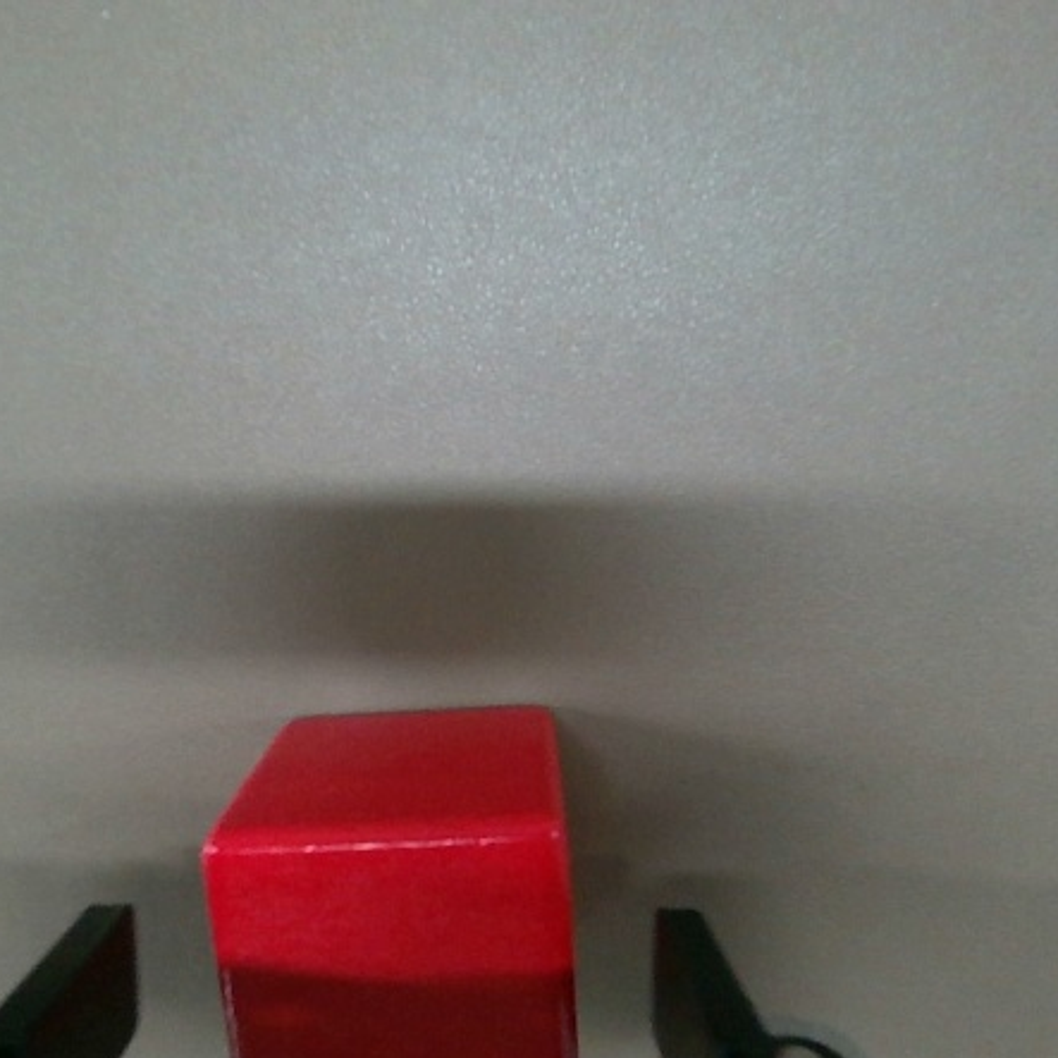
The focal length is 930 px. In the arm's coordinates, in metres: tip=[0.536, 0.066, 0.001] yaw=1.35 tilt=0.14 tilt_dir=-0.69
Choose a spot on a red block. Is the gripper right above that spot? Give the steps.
Red block: pixel (385, 865)
Spot straight below the gripper: (396, 933)
Error right in the image ≈ 0.004 m
Error up in the image ≈ 0.033 m
Image right, in the arm's axes = (cos(yaw), sin(yaw)) = (cos(1.35), sin(1.35)) = (0.219, 0.976)
Image up, in the arm's axes = (-sin(yaw), cos(yaw)) = (-0.976, 0.219)
Move = error right * image right + error up * image up = 0.004 * (0.219, 0.976) + 0.033 * (-0.976, 0.219) = (-0.031, 0.011) m
New position = tip + move = (0.536, 0.066) + (-0.031, 0.011) = (0.505, 0.077) m
Length of the move = sqrt((-0.031)^2 + 0.011^2) = 0.033 m
Lined up (within 0.02 m)? 0.033 >= 0.02, so no
